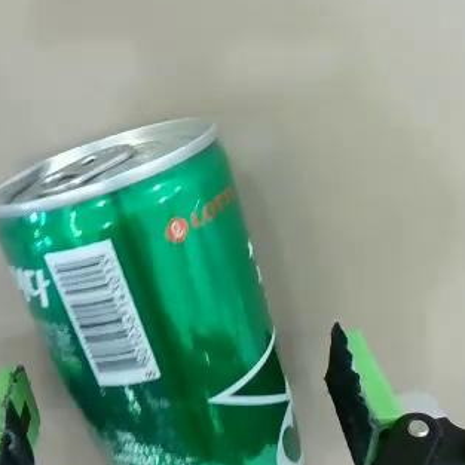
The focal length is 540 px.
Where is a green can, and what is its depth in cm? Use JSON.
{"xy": [153, 352], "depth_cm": 10.5}
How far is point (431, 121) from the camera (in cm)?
13.8
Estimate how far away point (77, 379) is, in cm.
11.3
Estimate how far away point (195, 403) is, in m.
0.109
